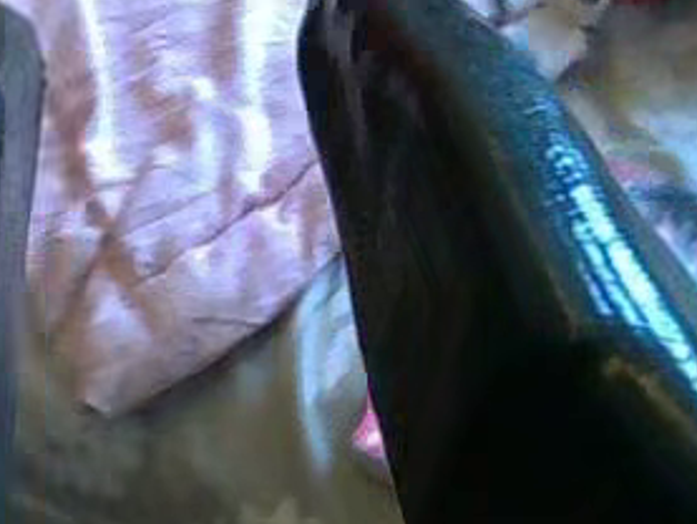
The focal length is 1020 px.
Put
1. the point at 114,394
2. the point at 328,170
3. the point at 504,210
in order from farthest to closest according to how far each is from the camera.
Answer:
the point at 114,394 > the point at 328,170 > the point at 504,210

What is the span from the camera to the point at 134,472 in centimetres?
45.9

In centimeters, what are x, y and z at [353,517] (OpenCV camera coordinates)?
(0.0, 10.3, 43.1)

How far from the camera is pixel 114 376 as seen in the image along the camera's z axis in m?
0.426

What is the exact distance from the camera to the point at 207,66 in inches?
19.99

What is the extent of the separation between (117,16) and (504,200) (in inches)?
18.69

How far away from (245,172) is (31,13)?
5.45 inches

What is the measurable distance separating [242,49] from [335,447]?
0.683 feet

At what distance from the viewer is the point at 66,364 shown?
44.2 centimetres

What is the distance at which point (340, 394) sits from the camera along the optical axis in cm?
44.1

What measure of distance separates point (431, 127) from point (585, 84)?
53.8 centimetres

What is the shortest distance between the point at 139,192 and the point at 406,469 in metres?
0.394

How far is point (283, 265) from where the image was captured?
0.452 metres

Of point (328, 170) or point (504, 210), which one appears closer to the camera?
point (504, 210)

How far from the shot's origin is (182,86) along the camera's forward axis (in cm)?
49.9

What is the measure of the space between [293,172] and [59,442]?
16.8 cm

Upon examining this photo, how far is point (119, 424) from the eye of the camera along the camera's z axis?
448 mm

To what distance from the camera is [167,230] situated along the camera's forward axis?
0.454m

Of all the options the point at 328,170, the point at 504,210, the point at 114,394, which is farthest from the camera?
the point at 114,394

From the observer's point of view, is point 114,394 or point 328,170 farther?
point 114,394

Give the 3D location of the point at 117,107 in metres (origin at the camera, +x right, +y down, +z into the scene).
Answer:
(-0.114, -0.075, 0.486)

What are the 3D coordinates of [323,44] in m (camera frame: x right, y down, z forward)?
(-0.002, -0.021, 0.096)
